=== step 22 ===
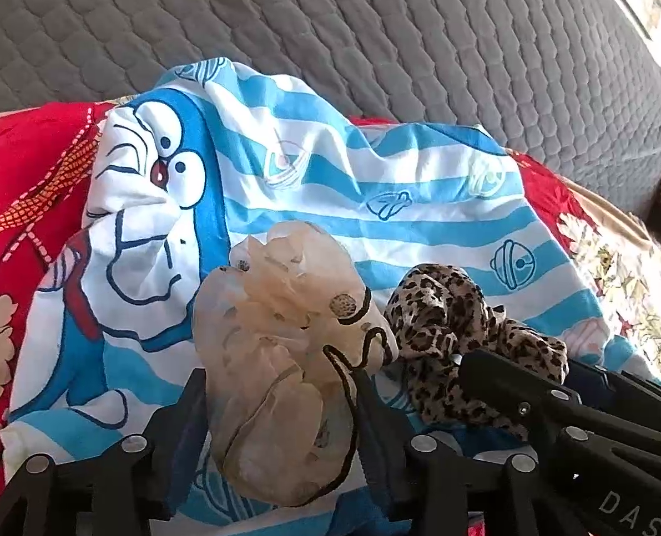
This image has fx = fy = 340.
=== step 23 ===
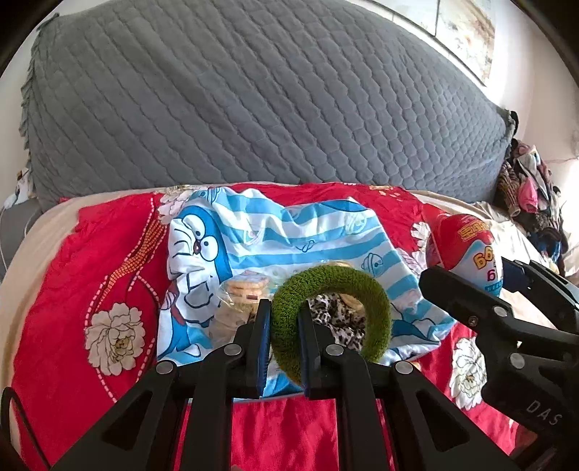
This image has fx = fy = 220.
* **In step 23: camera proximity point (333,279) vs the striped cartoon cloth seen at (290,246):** point (333,279)
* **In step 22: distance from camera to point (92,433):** 7.7 cm
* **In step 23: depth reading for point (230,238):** 27.0 cm
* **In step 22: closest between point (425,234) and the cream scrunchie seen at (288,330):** the cream scrunchie seen at (288,330)
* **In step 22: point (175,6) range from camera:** 30.7 cm
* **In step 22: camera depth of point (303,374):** 9.4 cm
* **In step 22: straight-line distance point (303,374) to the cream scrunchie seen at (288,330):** 1.5 cm
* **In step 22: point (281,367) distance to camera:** 9.2 cm
